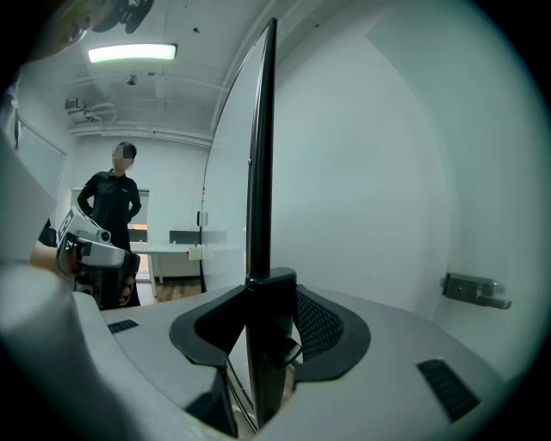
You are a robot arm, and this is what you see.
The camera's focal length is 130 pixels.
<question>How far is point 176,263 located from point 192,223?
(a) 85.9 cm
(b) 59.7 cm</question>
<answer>a</answer>
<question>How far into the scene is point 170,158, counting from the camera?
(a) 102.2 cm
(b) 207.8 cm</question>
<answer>b</answer>
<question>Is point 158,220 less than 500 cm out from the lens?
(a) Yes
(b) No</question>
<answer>a</answer>
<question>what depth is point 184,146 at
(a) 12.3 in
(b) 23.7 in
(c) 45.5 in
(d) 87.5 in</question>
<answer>d</answer>
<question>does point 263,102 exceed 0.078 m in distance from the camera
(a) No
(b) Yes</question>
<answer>b</answer>
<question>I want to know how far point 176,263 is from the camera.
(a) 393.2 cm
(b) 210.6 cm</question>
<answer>b</answer>
